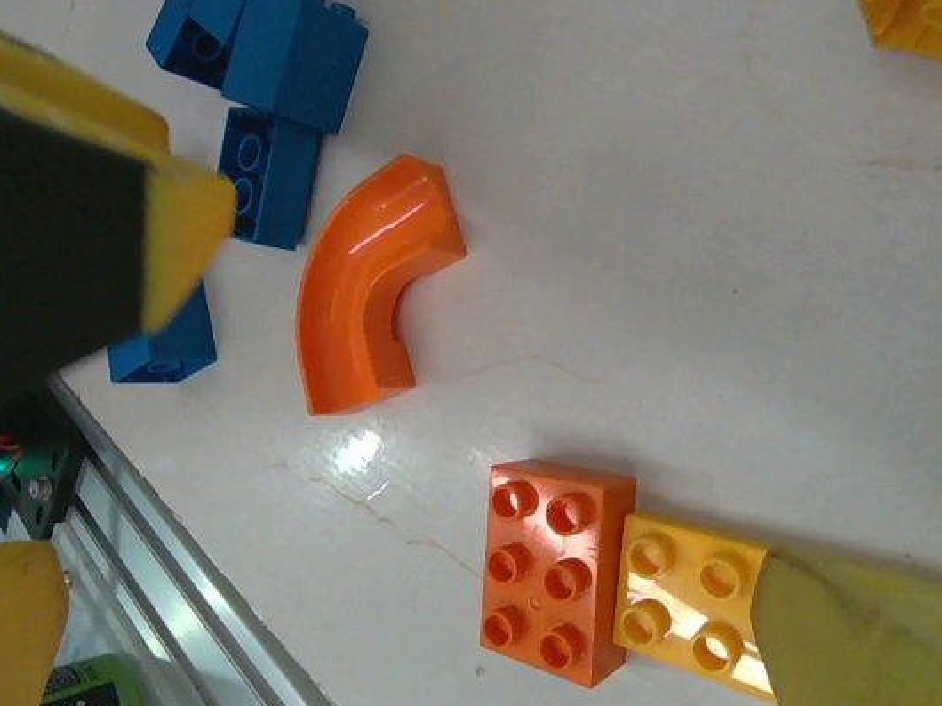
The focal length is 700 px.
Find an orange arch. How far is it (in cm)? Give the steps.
Pixel: (359, 285)
Edges: (324, 415), (424, 160)
Apparent size = sqrt((424 - 324)^2 + (415 - 160)^2) = 274 px
True size: about 8.8 cm
Depth = focal length * true size / apparent size = 700 * 8.8 / 274 = 22.5 cm
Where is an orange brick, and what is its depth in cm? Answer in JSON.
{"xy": [555, 569], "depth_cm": 16.7}
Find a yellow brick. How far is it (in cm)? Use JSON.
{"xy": [688, 596], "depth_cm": 15.7}
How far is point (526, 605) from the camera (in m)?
0.173
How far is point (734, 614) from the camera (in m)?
0.150
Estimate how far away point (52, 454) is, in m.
0.375
